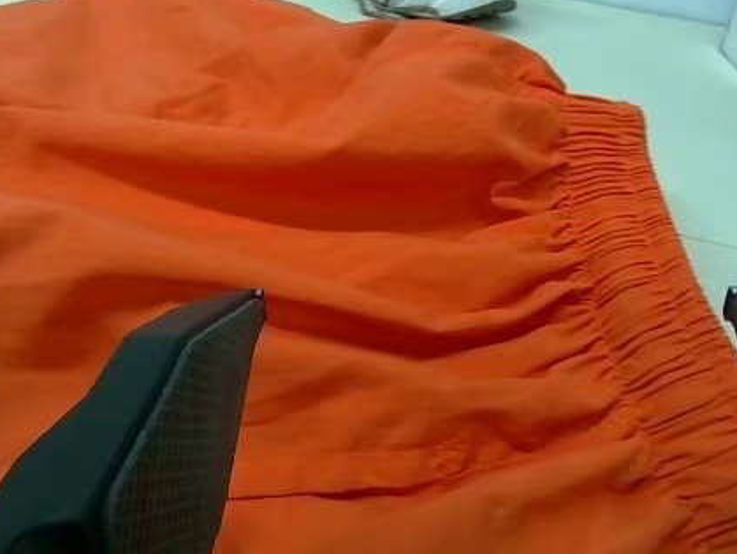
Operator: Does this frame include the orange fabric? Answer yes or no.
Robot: Yes
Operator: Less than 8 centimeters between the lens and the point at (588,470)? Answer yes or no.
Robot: No
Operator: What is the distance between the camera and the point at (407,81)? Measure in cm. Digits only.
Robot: 23.2
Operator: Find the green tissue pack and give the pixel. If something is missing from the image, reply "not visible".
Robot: not visible
